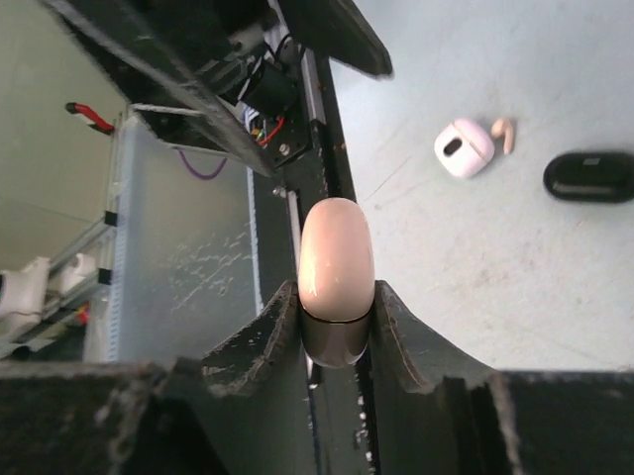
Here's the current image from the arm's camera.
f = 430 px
Give me the range from the camera to the point at x=617, y=347.
(a) 48.3 cm (b) 15.4 cm (c) 85.6 cm (d) 27.2 cm
Answer:
d
Taking depth into account, what's the distance between the point at x=212, y=21 and the point at x=96, y=58?
(a) 12.2 cm (b) 8.3 cm (c) 5.7 cm
Answer:
c
is the point at x=212, y=21 behind the point at x=282, y=350 depth-wise
(a) No (b) Yes
Answer:
b
